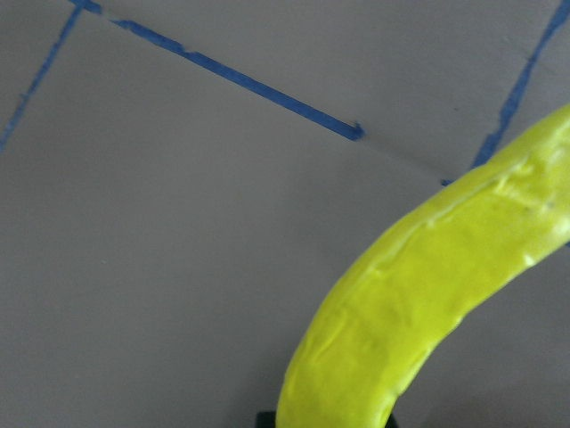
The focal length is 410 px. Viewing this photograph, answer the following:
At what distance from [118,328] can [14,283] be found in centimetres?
11.8

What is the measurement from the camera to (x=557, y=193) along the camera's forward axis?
0.515ft

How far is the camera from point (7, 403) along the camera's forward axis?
37.0 centimetres

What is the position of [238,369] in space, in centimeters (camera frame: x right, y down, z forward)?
(-3.8, 12.5, 32.7)

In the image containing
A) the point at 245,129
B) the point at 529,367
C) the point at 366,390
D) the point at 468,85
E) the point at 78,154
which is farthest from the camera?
the point at 78,154

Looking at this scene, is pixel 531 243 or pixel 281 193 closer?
pixel 531 243

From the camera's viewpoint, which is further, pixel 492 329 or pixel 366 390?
pixel 492 329

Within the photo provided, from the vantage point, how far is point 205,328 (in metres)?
0.337

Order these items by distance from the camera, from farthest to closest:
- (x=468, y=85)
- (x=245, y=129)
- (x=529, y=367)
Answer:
(x=245, y=129), (x=468, y=85), (x=529, y=367)

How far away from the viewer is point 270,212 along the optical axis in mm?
338

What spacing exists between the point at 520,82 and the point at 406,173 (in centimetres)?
10.7

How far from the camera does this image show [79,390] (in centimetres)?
35.6

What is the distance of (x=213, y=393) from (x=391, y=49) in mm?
312

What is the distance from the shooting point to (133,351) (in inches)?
13.75

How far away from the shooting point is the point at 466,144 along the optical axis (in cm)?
31.1

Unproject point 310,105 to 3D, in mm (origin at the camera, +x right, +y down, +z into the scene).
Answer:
(20, -89, 342)

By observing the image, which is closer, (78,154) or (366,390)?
(366,390)

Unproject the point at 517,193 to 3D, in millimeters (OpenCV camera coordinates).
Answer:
(89, -8, 159)

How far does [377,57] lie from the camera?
33.5cm

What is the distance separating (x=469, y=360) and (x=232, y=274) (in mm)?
189

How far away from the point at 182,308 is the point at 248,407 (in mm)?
94

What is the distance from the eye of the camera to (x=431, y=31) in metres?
0.328

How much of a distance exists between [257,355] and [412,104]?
9.13 inches
